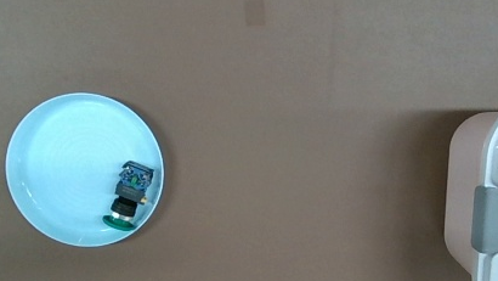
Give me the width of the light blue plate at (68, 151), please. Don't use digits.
eighteen centimetres
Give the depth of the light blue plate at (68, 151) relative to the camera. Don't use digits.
fifty-seven centimetres
